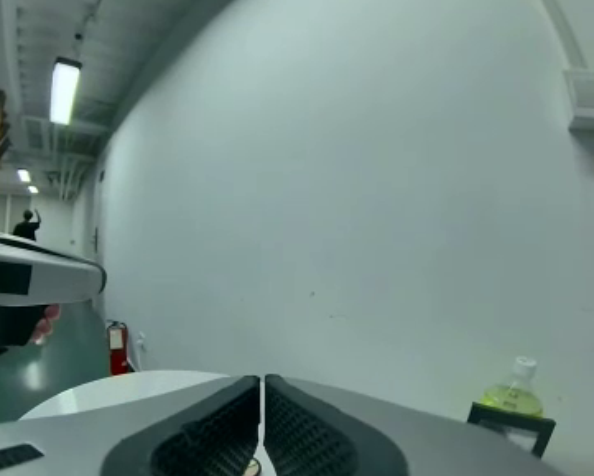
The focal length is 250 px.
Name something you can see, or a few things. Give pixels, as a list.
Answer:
- round compact (247, 473)

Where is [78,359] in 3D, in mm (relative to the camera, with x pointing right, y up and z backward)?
(-1839, -1029, -1501)

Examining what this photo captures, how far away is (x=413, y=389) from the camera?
0.412m

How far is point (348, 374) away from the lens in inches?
19.65

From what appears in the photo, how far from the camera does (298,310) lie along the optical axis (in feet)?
1.969

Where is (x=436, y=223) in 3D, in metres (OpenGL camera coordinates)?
(0.251, 0.028, -0.428)

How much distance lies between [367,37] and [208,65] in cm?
81.7

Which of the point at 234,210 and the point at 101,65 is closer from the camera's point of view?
the point at 234,210

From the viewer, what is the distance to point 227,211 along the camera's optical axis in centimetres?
80.7

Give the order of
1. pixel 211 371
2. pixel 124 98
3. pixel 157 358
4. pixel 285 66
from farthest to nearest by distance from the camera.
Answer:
pixel 124 98
pixel 157 358
pixel 211 371
pixel 285 66

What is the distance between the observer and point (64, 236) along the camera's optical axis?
390.4cm

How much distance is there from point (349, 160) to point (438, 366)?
44.7 cm

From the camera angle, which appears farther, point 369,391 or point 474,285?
point 369,391

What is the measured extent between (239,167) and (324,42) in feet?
1.477

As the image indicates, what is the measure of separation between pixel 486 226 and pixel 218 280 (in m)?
0.756

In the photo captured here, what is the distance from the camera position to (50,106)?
161.5 cm

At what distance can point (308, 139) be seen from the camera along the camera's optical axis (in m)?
0.618

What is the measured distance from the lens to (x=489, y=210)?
1.223ft
